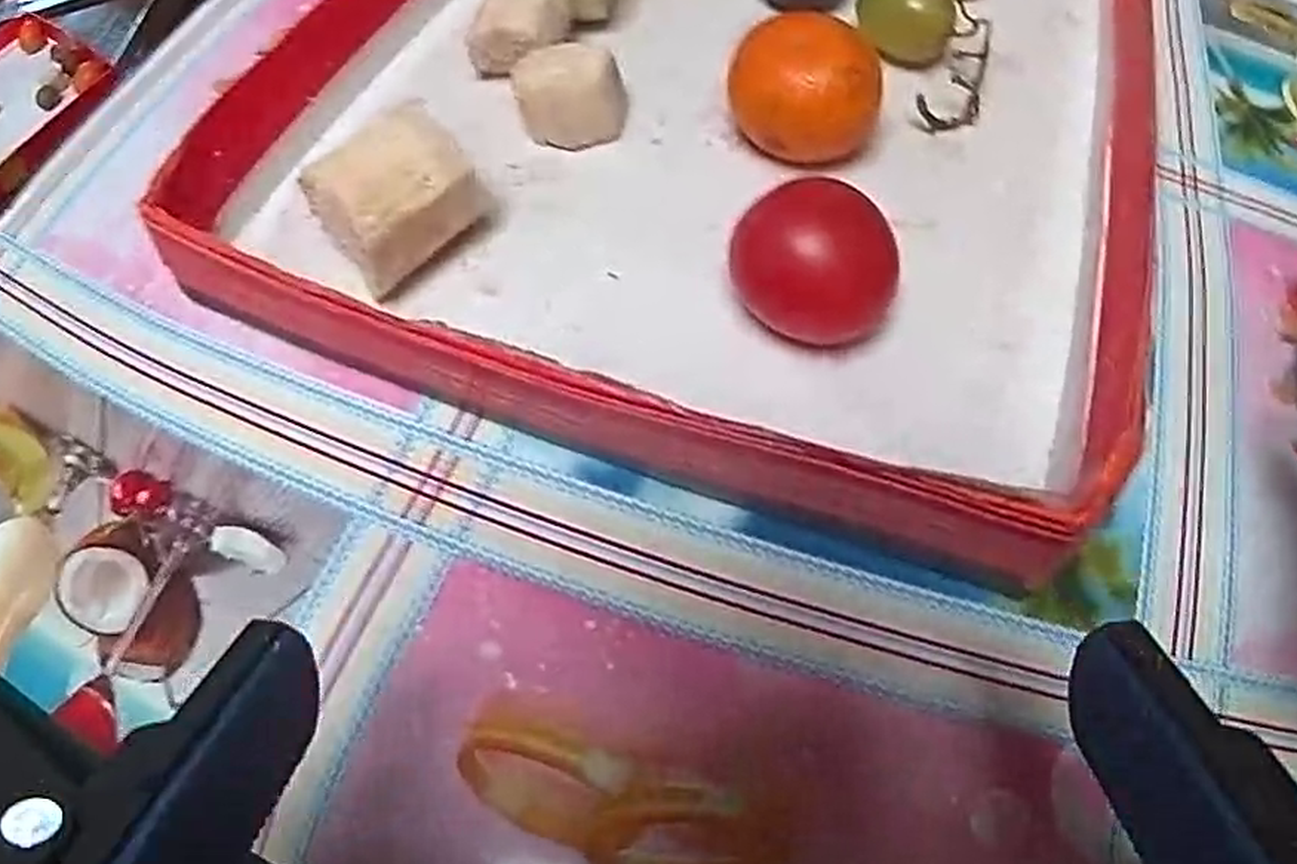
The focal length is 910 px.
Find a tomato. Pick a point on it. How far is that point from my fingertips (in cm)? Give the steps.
Where the fingertips would meet: pixel (689, 601), depth ≈ 13.1 cm
Tomato: pixel (815, 263), depth ≈ 16.1 cm
Ahead = object depth - fingertip depth = 16.1 - 13.1 = 3.0 cm
Right of the fingertips ≈ 2.2 cm
Down from the fingertips ≈ -5.3 cm
Straight-line distance = √(ahead² + right² + down²) = √(3.0² + 2.2² + (-5.3)²) = 6.5 cm
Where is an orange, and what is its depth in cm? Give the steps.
Pixel: (807, 82)
Edges: (727, 88), (881, 88)
Apparent size = 881 - 727 = 154 px
Real size ≈ 3.4 cm
Distance from the camera = focal length × real size / apparent size = 910 × 3.4 / 154 = 20.1 cm
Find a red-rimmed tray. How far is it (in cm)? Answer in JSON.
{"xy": [996, 523], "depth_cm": 13.1}
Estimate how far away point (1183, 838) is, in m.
0.071
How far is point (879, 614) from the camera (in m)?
0.150
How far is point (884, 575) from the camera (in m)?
0.154
